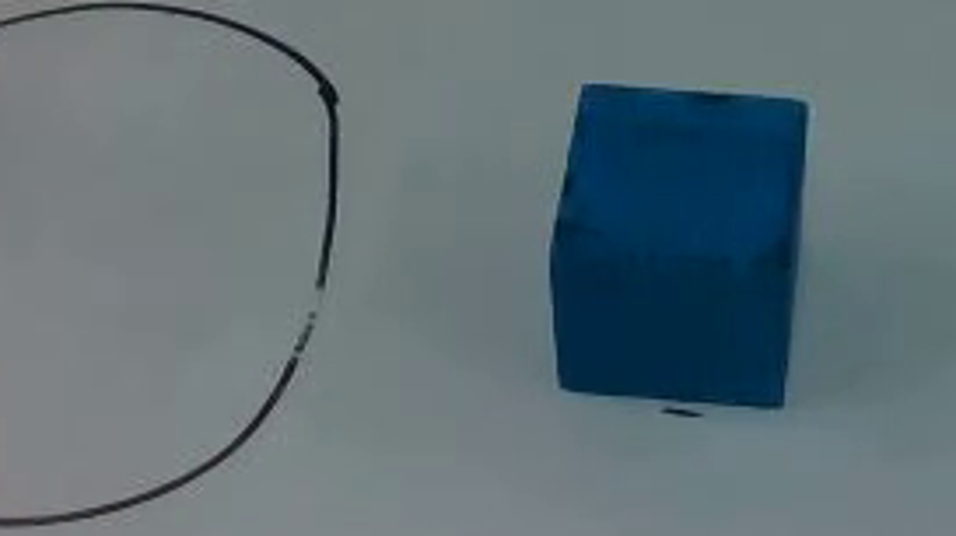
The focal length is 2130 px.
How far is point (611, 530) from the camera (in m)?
0.45
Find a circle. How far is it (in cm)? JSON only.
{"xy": [15, 296], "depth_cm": 49.1}
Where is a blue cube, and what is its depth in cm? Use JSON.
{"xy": [684, 183], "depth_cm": 44.1}
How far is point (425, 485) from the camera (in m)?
0.46
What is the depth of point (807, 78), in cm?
53.3
